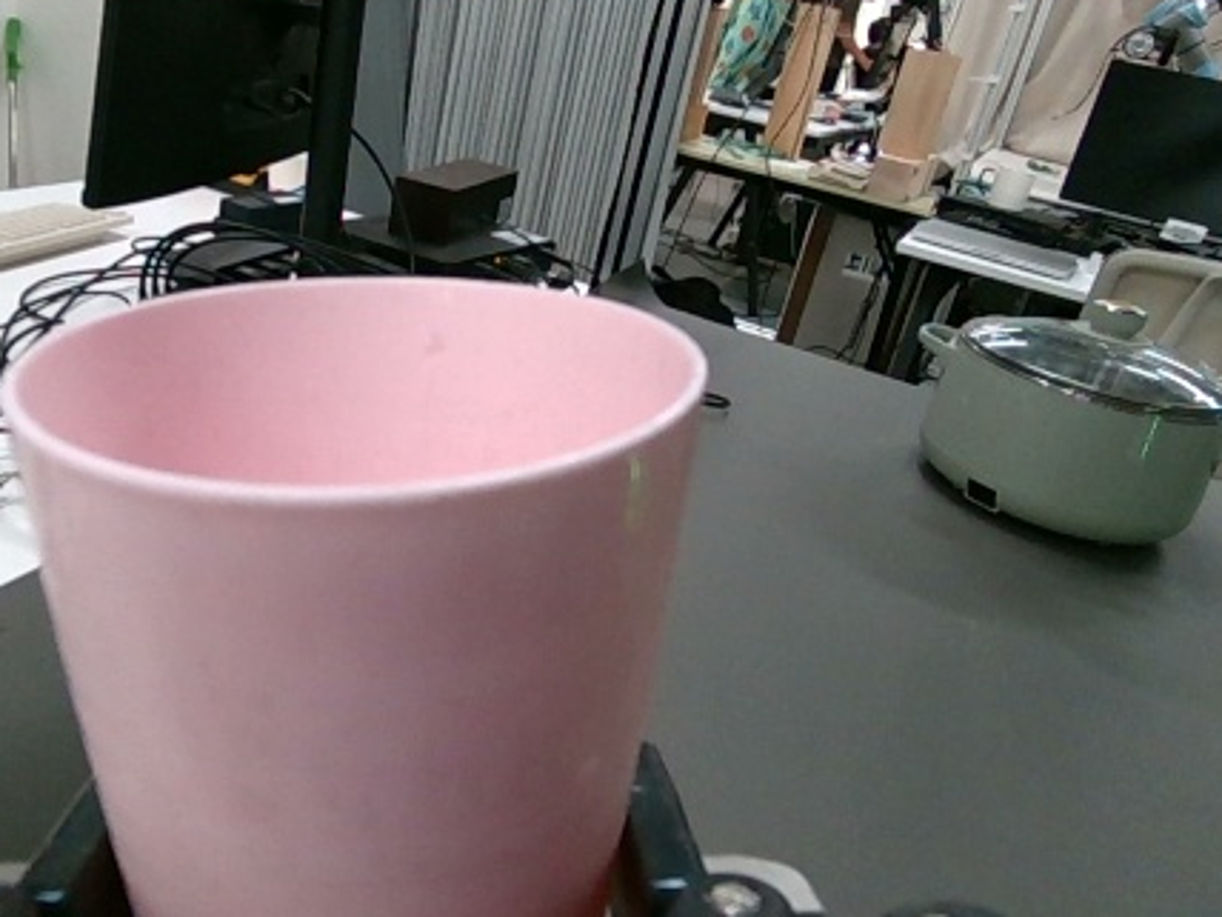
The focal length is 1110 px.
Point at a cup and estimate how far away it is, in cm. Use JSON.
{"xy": [364, 615], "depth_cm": 8.7}
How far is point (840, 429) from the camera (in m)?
1.112
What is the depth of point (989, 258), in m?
2.188
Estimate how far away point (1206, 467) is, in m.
0.925
